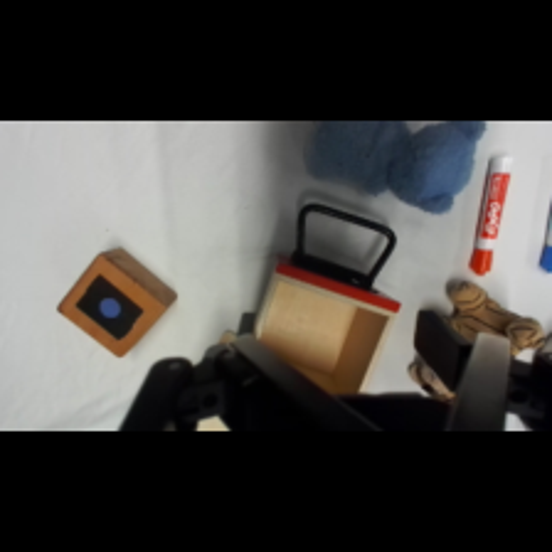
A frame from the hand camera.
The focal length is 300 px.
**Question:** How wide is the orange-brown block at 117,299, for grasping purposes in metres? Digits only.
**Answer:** 0.085

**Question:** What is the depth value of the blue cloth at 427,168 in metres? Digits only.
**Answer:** 0.241

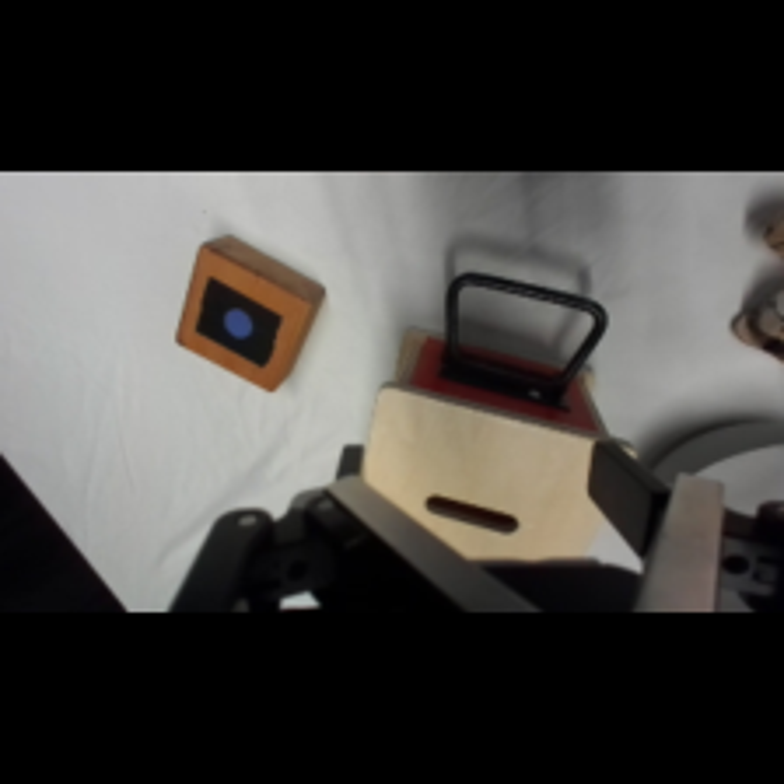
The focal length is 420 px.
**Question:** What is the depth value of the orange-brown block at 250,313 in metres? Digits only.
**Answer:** 0.320

